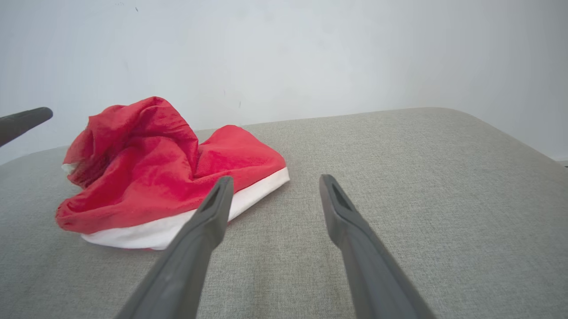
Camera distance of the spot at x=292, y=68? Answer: 0.555 metres
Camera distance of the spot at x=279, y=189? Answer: 0.246 metres
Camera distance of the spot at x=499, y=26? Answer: 0.488 metres
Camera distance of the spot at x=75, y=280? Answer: 0.183 metres
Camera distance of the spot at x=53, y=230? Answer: 0.231 metres
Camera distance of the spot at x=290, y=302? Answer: 0.155 metres
